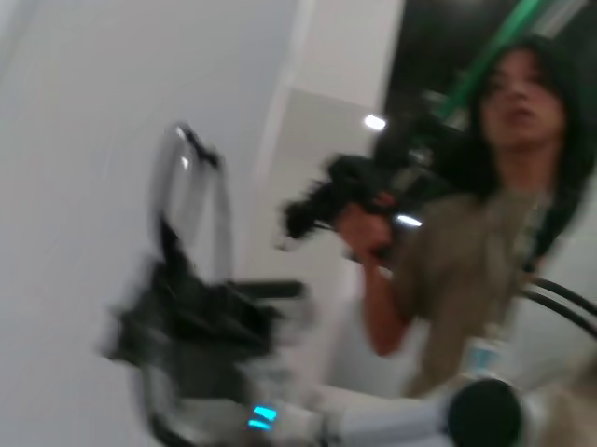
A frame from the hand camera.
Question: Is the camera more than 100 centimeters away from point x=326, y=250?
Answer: Yes.

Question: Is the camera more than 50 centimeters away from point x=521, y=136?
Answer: Yes.

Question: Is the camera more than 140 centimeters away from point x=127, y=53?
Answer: No.

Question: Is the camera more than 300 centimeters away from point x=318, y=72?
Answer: No.

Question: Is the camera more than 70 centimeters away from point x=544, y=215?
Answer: Yes.

